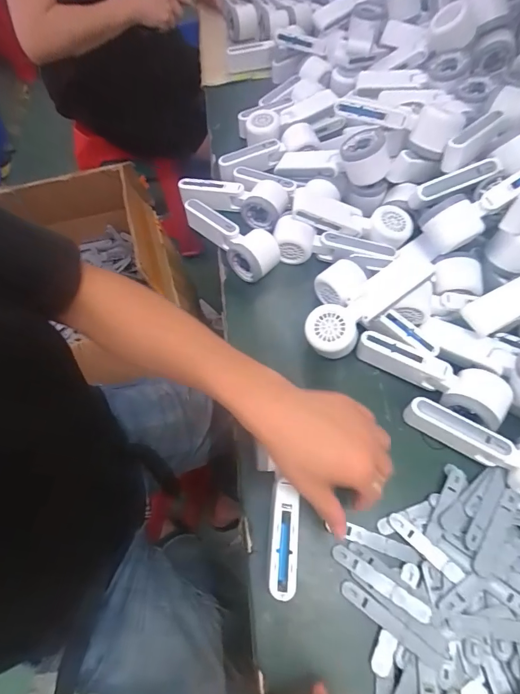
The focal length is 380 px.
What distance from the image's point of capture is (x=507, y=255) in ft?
1.601

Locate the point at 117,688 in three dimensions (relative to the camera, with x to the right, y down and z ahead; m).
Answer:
(-0.180, 0.429, 0.490)

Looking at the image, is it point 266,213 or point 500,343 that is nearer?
point 500,343

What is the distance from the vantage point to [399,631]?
0.370m

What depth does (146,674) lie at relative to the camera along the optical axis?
1.615 ft

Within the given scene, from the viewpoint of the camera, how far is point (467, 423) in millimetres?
422

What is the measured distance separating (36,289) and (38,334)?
0.130 ft

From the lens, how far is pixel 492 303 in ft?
1.552

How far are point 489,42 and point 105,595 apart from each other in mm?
946

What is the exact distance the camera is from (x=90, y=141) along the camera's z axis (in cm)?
102.9

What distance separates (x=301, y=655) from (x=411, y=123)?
625 mm

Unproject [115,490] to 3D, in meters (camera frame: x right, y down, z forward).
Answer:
(-0.183, 0.179, 0.479)

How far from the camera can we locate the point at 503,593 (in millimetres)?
379

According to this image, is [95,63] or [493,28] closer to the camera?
[493,28]

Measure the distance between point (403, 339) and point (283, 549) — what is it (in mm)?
265

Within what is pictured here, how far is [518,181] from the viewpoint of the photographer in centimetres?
44.3

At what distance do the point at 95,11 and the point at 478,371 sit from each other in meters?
0.873

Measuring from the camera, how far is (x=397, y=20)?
0.618 metres

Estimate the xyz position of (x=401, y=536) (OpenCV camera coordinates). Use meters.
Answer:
(0.142, 0.192, 0.410)

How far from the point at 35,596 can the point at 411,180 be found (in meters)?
0.691

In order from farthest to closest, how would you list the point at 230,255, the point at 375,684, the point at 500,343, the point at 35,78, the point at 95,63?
1. the point at 35,78
2. the point at 95,63
3. the point at 230,255
4. the point at 500,343
5. the point at 375,684

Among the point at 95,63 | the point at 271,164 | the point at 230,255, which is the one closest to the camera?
the point at 230,255

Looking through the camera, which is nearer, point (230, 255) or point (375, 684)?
point (375, 684)
